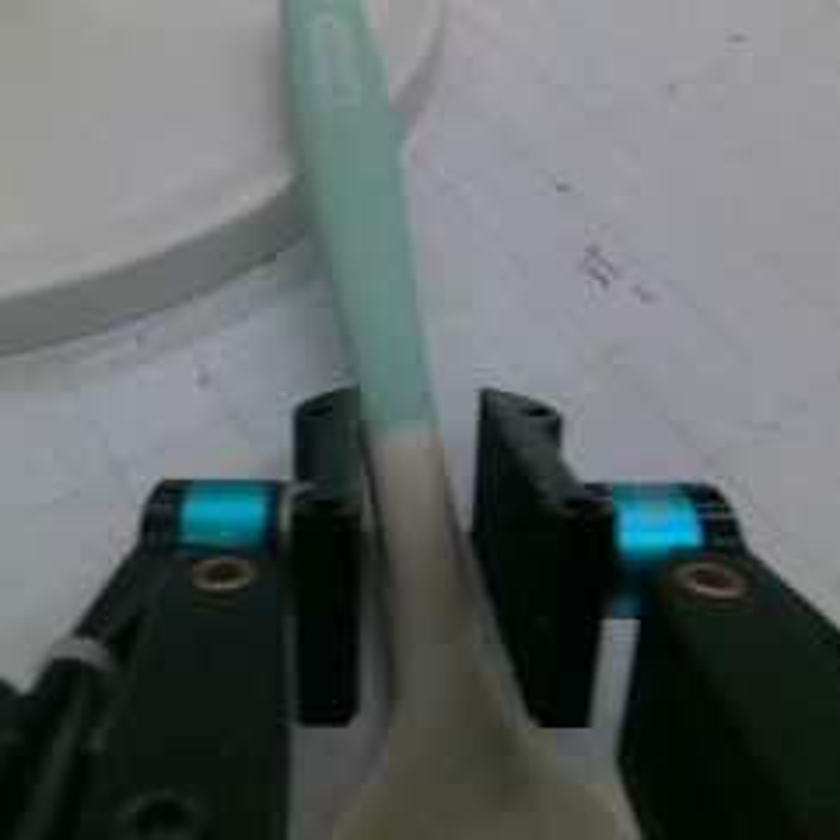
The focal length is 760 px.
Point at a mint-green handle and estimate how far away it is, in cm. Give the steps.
Location: (334, 71)
Edges: (317, 220), (400, 206)
Size in the image = sqrt((400 - 317)^2 + (220 - 206)^2) = 84 px
Physical size ≈ 1.3 cm
Depth = focal length * physical size / size in the image = 760 * 1.3 / 84 = 11.8 cm
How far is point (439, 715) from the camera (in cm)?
8.3
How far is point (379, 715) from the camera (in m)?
0.09
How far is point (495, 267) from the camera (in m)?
0.14
